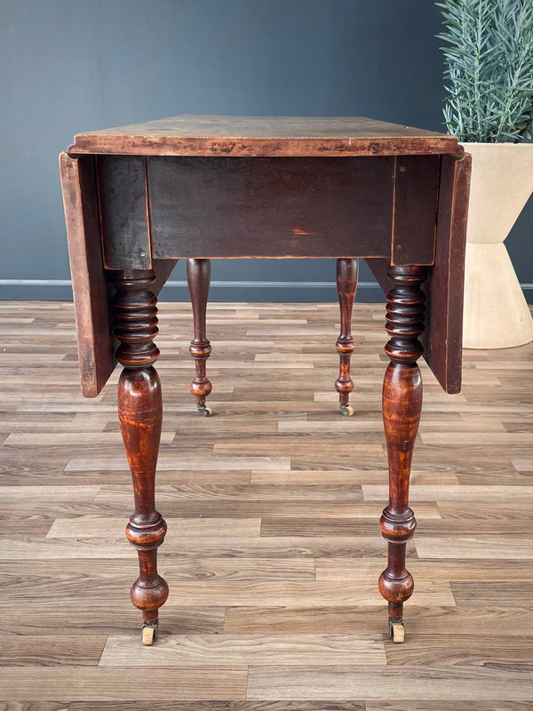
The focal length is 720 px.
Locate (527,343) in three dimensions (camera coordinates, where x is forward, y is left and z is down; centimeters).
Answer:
(279, -101, -5)

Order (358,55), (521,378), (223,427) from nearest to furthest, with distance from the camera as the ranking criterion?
1. (223,427)
2. (521,378)
3. (358,55)

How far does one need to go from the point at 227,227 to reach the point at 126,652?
0.70 meters

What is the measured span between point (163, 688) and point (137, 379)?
1.54 ft

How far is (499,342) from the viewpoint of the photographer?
2.73m

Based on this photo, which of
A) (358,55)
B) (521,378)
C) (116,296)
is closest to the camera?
(116,296)

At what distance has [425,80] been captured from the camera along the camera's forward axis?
3.23 m

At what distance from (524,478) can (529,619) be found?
1.79 feet

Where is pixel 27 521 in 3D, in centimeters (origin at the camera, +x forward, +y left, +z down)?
(154, 51, 36)

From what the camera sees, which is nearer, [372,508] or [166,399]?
[372,508]

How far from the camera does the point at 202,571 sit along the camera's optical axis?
1.37 m

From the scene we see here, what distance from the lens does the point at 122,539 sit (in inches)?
58.1

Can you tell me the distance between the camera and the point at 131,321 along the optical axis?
1061 mm

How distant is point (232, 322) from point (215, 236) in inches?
83.1

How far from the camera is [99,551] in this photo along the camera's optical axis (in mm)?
1433

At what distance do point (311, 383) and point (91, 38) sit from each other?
199 cm

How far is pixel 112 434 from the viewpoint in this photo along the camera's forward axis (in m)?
1.99

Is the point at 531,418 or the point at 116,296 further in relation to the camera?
the point at 531,418

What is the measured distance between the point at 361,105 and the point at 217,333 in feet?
4.19

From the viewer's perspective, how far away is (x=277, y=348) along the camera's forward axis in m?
2.73

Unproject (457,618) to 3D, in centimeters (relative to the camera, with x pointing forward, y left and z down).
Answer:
(124, -33, 45)

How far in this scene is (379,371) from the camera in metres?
2.46
